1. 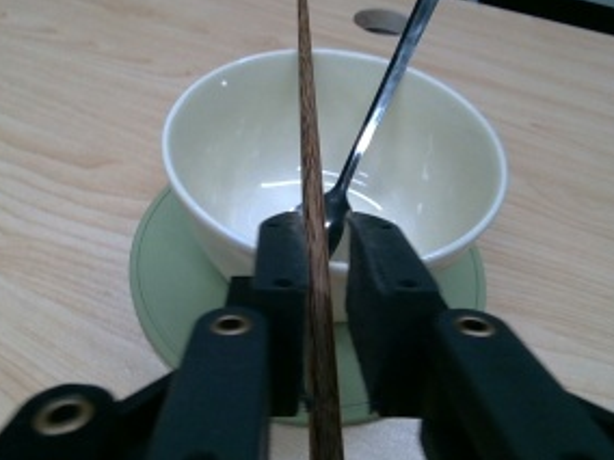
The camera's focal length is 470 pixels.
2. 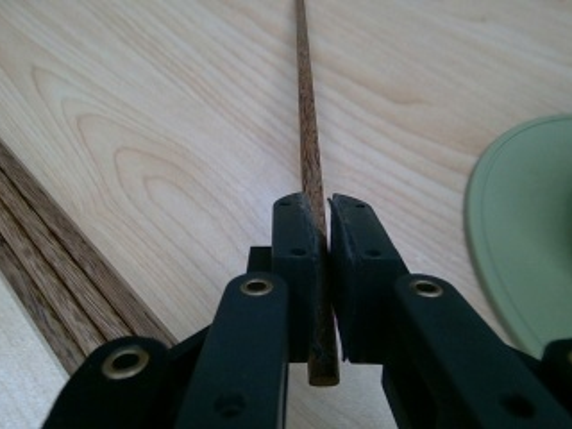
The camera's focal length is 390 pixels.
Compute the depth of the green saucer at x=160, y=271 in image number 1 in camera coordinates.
about 0.202 m
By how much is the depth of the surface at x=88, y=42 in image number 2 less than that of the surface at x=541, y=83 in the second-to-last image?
0.135 m
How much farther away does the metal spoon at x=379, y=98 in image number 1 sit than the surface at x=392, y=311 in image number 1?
about 0.125 m
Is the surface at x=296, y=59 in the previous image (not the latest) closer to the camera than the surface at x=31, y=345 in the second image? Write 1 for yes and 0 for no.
0
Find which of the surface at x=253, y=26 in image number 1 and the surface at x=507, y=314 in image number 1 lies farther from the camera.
the surface at x=253, y=26 in image number 1
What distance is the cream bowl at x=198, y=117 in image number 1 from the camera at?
about 0.182 m
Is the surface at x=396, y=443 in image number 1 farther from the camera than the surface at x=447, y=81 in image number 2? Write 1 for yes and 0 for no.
0
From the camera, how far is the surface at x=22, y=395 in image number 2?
about 0.116 m
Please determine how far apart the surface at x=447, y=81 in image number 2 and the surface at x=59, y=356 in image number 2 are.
about 0.214 m
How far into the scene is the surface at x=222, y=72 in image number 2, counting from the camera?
about 0.201 m
